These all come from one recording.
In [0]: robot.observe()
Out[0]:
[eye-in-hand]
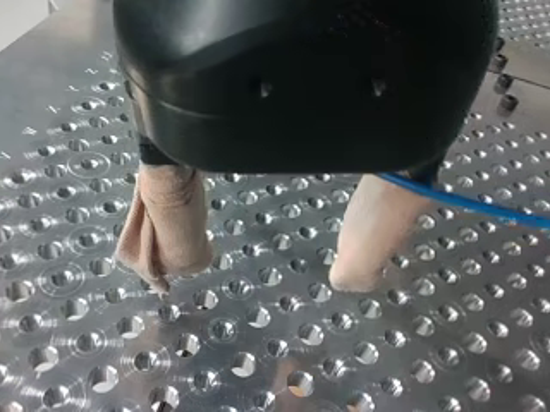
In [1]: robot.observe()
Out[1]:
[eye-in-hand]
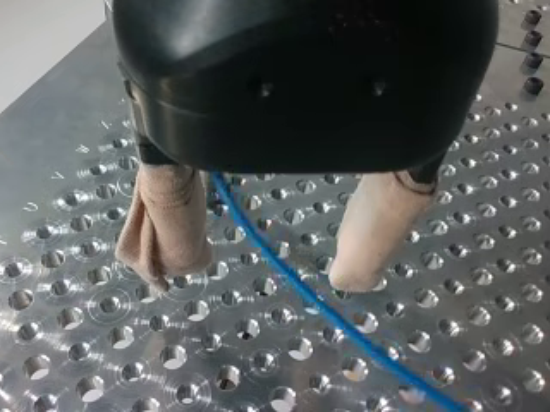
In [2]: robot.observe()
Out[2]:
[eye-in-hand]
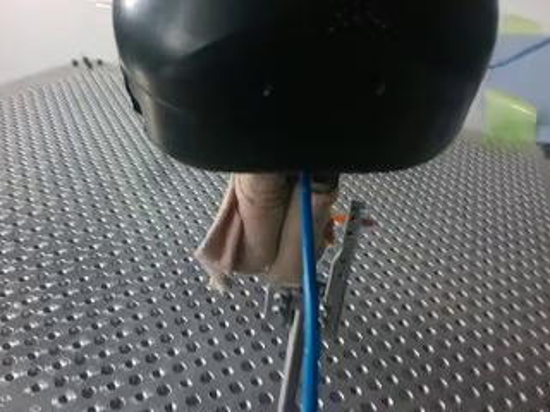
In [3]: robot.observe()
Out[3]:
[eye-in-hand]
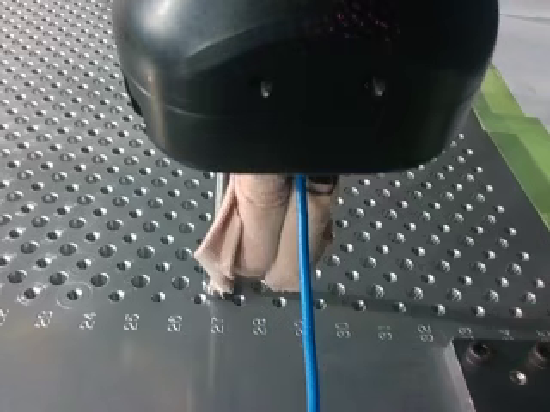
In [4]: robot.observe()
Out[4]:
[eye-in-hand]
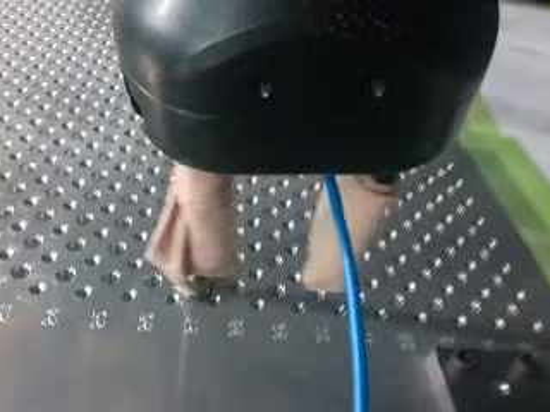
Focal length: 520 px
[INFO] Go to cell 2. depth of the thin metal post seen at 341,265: 20.4 centimeters
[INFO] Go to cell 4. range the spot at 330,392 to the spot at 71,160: 20.3 centimeters
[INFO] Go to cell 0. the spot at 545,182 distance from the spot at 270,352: 19.3 centimeters
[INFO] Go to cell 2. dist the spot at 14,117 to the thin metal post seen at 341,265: 62.0 centimeters
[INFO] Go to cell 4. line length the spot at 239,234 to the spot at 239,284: 3.8 centimeters
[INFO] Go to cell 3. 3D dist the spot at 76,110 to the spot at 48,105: 2.1 centimeters
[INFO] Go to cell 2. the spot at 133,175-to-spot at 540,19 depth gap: 63.0 centimeters
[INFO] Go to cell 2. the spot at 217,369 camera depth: 33.8 centimeters
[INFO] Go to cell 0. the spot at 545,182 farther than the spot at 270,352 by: 11.0 centimeters
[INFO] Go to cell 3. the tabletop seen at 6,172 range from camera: 31.3 centimeters
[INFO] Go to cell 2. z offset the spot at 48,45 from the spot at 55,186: 98.8 centimeters
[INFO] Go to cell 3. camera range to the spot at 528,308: 27.6 centimeters
